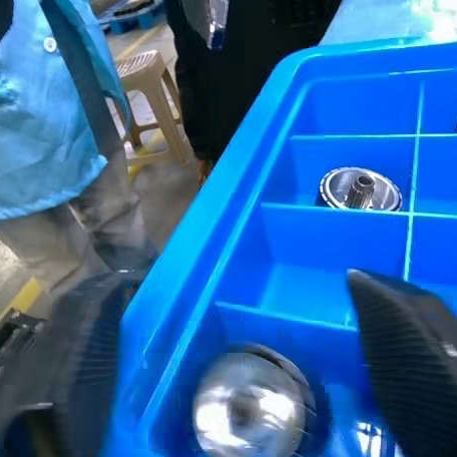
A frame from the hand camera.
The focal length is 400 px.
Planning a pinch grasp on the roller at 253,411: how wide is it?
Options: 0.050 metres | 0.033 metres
0.033 metres
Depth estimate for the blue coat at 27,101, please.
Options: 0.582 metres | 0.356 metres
0.582 metres
